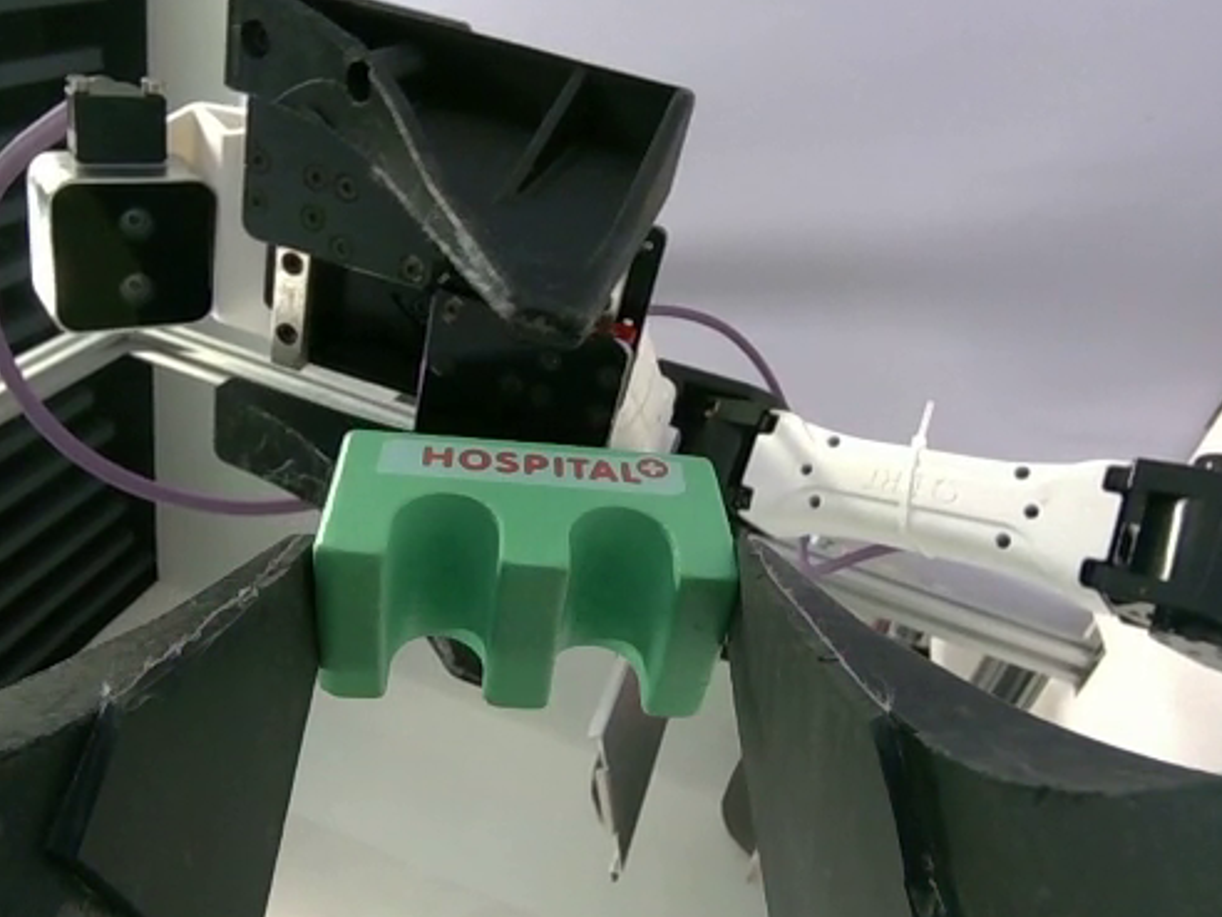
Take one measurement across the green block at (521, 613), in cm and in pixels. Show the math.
Actual size ≈ 3.8 cm
Edges: (516, 707), (532, 446)
Apparent size = √((532 - 516)² + (707 - 446)²) = 261 px
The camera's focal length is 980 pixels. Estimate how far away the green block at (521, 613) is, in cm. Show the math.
Distance from the camera = focal length · actual size / apparent size = 980 · 3.8 / 261 = 14.3 cm
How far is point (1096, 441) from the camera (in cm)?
74.0
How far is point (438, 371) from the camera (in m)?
0.242
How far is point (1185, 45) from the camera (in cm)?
61.0
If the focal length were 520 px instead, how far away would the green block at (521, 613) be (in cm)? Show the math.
Distance from the camera = focal length · actual size / apparent size = 520 · 3.8 / 261 = 7.6 cm
